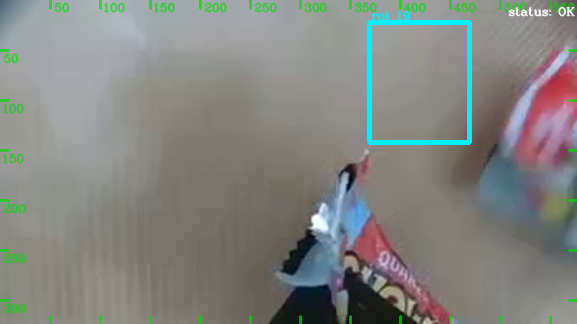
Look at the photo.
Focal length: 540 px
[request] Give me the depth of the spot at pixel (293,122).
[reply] Looks like 13.2 cm.
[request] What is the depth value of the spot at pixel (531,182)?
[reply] 12.2 cm, roughly.
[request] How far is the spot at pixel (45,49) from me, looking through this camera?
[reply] The depth is 11.9 cm.
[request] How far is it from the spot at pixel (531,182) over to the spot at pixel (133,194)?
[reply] Somewhere around 9.1 cm.
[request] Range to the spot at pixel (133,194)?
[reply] Looks like 12.5 cm.
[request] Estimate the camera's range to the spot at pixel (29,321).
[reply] It's 12.2 cm away.
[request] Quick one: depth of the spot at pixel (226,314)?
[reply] Maybe 13.2 cm.
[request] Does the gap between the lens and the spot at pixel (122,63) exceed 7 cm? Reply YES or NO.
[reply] YES
